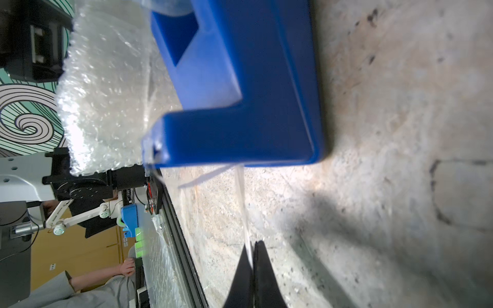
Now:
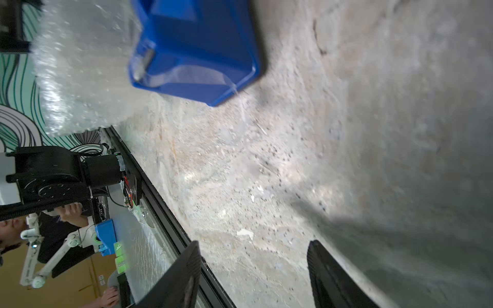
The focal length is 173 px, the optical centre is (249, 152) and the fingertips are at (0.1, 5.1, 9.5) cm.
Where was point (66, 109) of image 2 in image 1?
[89, 152]
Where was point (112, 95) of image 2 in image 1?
[137, 136]
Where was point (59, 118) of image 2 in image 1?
[82, 159]
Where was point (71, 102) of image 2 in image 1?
[94, 146]
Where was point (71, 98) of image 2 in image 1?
[94, 142]
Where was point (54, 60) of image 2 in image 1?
[78, 107]
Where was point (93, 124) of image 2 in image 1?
[116, 165]
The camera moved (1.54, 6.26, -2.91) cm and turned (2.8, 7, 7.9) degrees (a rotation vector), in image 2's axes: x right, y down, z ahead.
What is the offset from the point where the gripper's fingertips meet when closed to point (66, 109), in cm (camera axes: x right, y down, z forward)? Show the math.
Match in image 1: (89, 152)
Lens distortion: small
Without the rotation = (89, 152) rotated by (-2.8, -7, -7.9) degrees = (46, 188)
Disparity in y = 188 − 109 = 79 px
Pixels from centre = 188 − 152 = 36 px
Depth = (focal length × move down − pixels from centre × move ahead) / disparity = (173 × 6.26 − 36 × (-2.91)) / 79 = (1082.98 − (-104.76)) / 79 = 1187.74 / 79 = 15.0 cm
Right of the camera ≈ -15.9 cm
Down from the camera ≈ -3.4 cm
From the fingertips = (right, down, depth) − fingertips = (-15.9, -3.4, 15.0) − (0.1, 5.1, 9.5) = (-16.0, -8.5, 5.5) cm
Between the fingers? no
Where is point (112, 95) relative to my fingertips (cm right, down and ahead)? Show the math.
Match in image 1: (137, 136)
Lens distortion: small
Without the rotation = (137, 136) rotated by (-2.8, -7, -7.9) degrees = (104, 162)
Disparity in y = 162 − 95 = 67 px
Pixels from centre = 162 − 152 = 10 px
Depth = (focal length × move down − pixels from centre × move ahead) / disparity = (173 × 6.26 − 10 × (-2.91)) / 67 = (1082.98 − (-29.1)) / 67 = 1112.08 / 67 = 16.6 cm
Right of the camera ≈ -13.3 cm
Down from the camera ≈ -5.1 cm
From the fingertips = (right, down, depth) − fingertips = (-13.3, -5.1, 16.6) − (0.1, 5.1, 9.5) = (-13.4, -10.2, 7.1) cm
Between the fingers? no
